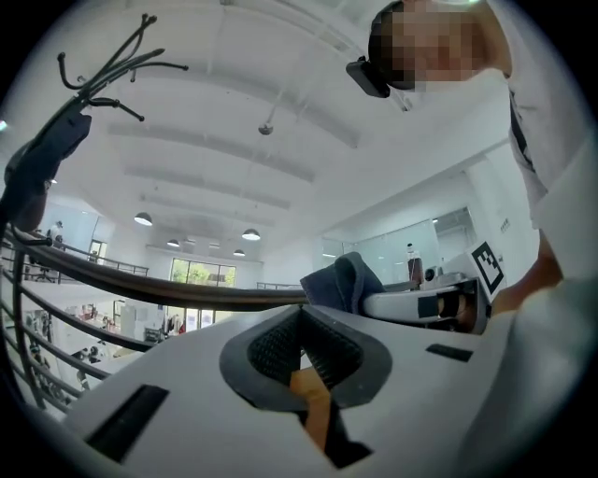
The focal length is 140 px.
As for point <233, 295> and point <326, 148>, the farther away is point <326, 148>.
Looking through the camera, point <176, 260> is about 6.92 meters away.
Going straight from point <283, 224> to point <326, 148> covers 4.05 meters.
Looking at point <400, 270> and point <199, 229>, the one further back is point <199, 229>.
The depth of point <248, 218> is 6.55 meters.
